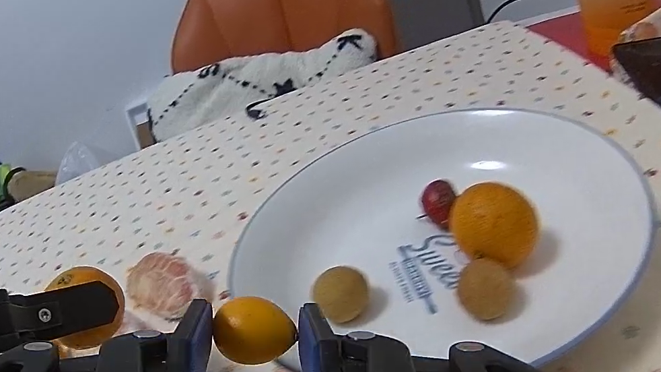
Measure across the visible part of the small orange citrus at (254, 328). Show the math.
Physical size ≈ 1.8 cm
Endpoints: (254, 297), (254, 364)
Size in the image = 364 − 297 = 67 px
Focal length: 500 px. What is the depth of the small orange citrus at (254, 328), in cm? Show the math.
Distance from the camera = focal length × physical size ÷ size in the image = 500 × 1.8 ÷ 67 = 13.4 cm
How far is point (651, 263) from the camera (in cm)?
18.3
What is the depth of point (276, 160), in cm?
43.5
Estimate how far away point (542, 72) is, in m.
0.384
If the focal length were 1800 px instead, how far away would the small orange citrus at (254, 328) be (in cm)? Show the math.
Distance from the camera = focal length × physical size ÷ size in the image = 1800 × 1.8 ÷ 67 = 48.4 cm
